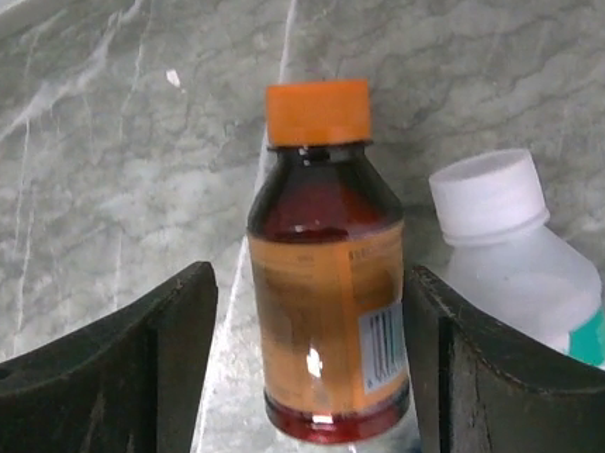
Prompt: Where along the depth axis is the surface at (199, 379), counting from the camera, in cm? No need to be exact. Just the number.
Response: 14

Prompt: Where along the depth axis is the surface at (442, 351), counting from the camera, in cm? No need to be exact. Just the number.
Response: 10

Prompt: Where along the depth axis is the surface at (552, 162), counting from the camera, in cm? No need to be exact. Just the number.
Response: 17

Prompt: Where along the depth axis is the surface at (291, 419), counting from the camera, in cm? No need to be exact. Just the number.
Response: 16

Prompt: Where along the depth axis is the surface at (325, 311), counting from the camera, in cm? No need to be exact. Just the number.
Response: 14

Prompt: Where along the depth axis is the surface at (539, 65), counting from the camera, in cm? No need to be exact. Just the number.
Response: 16

